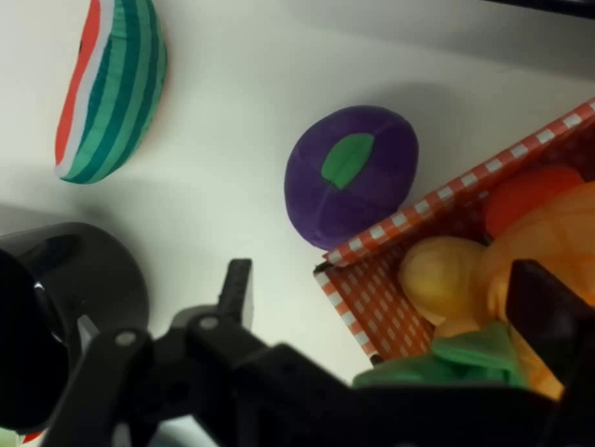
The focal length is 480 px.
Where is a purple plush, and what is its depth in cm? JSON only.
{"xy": [349, 174], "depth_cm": 23.6}
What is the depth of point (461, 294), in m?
0.231
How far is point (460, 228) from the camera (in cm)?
27.1
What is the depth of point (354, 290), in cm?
22.4
